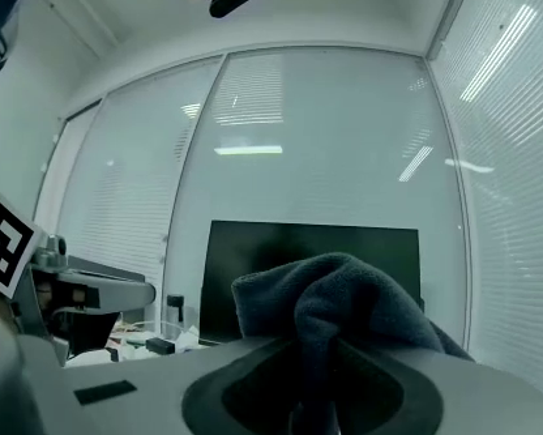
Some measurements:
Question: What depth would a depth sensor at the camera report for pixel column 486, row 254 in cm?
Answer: 43.7

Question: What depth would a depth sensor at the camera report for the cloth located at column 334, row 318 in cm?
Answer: 8.1

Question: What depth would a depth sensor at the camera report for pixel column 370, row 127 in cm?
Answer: 78.0

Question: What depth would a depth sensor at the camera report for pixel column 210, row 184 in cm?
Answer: 89.1

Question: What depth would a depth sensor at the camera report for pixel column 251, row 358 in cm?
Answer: 6.8

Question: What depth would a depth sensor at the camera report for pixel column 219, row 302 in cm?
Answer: 53.6

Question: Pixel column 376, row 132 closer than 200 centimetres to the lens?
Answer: Yes

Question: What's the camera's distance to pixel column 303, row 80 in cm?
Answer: 94.7

